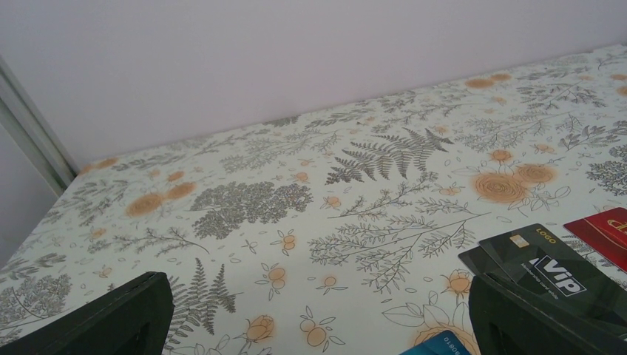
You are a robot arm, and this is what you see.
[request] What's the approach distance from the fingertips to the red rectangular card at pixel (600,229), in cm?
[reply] 12.8 cm.
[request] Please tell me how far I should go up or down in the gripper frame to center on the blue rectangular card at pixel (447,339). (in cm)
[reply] 9.5 cm down.
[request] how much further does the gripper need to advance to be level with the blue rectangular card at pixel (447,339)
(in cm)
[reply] 5.9 cm.
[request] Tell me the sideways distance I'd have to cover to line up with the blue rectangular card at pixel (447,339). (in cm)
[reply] 7.6 cm to the right.
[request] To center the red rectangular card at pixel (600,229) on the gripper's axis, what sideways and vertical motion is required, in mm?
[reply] 208 mm to the right, 63 mm down.
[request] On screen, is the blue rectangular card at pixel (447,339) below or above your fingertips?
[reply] Below.
